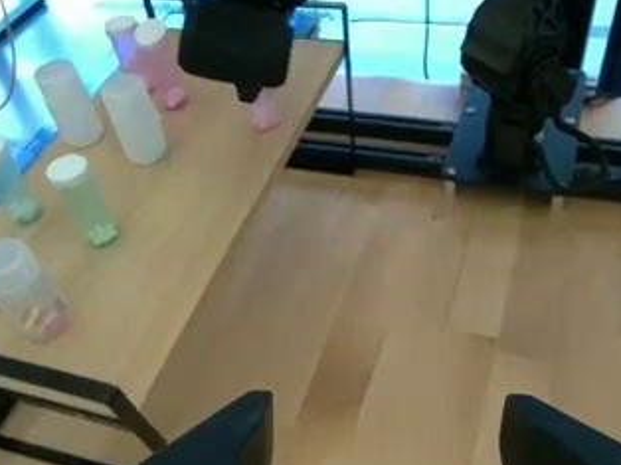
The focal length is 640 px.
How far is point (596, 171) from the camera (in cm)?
61.8
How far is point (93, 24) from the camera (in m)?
2.855
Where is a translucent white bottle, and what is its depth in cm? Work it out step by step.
Pixel: (6, 268)
Edges: (0, 305), (44, 275)
Apparent size = sqrt((44 - 0)**2 + (305 - 275)**2) = 53 px
True size ~ 3.0 cm
Depth = focal length * true size / apparent size = 640 * 3.0 / 53 = 36.2 cm
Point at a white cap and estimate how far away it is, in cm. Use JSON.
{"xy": [70, 169], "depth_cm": 40.1}
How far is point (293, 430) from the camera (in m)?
0.506
